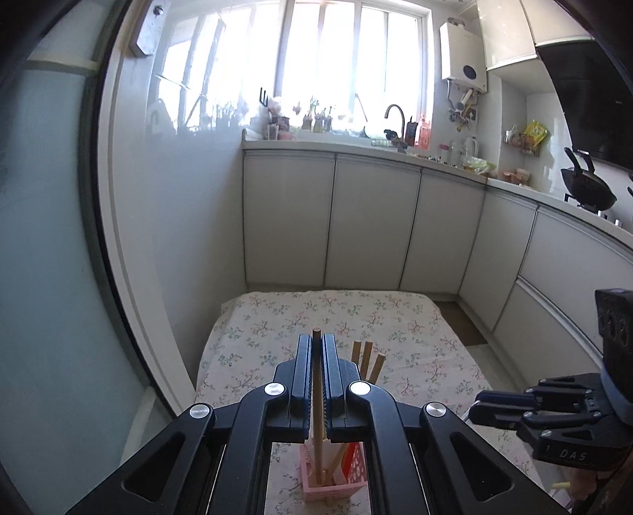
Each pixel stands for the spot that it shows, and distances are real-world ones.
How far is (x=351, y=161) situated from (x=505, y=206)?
2.540 ft

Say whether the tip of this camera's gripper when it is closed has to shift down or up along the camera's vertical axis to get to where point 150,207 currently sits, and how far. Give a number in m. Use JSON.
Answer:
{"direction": "up", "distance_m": 0.176}

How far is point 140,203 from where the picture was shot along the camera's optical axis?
0.672ft

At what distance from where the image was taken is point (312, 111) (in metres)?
1.352

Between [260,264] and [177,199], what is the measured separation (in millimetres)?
714

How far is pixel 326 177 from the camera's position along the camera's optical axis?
1003 millimetres

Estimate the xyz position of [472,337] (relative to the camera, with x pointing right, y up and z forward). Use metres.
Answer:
(0.808, -0.311, 1.067)

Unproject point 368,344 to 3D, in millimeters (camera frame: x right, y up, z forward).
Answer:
(55, -73, 257)

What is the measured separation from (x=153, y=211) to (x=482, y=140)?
1.921 m

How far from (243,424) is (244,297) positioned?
2.124ft

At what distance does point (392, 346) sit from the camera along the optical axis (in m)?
0.552

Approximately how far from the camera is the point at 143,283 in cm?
22.6

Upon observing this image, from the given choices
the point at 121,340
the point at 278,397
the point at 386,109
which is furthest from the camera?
the point at 386,109

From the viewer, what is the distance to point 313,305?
677 millimetres

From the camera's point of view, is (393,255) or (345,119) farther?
(345,119)

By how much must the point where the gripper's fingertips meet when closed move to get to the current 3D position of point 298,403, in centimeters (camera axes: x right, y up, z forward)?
(-0.6, -0.8, -5.5)

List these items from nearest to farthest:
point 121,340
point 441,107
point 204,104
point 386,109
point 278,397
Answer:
point 278,397
point 121,340
point 204,104
point 386,109
point 441,107

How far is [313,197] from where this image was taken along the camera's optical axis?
3.427 feet

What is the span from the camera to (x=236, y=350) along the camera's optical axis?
48.8 cm

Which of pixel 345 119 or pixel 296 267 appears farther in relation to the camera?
pixel 345 119

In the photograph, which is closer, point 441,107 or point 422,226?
point 422,226

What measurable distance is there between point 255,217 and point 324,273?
43.3 cm

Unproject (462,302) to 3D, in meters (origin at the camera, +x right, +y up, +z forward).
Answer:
(0.869, -0.145, 1.281)

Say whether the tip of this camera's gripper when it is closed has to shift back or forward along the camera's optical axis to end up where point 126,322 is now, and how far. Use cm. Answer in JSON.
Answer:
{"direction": "forward", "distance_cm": 6.3}

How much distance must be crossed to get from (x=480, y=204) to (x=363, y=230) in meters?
0.677

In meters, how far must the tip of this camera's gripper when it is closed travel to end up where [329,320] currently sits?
0.499

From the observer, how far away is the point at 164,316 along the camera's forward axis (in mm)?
278
